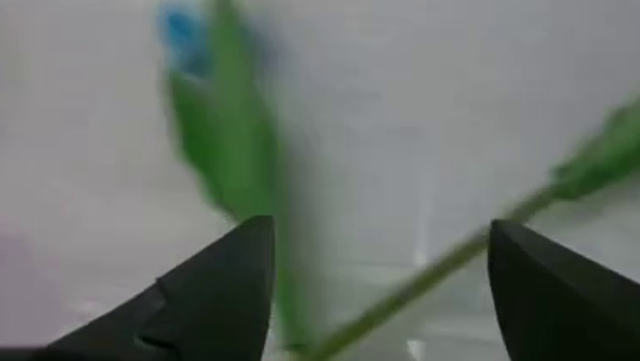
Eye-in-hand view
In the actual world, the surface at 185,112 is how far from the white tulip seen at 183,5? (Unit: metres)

0.034 m

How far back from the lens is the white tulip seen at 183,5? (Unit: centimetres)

16.6 cm

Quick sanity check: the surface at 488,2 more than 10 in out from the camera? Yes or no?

no

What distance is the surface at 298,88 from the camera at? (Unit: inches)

6.9 in

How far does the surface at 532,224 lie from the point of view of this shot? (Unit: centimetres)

13.3 cm

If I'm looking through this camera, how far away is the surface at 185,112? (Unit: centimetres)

16.2 cm

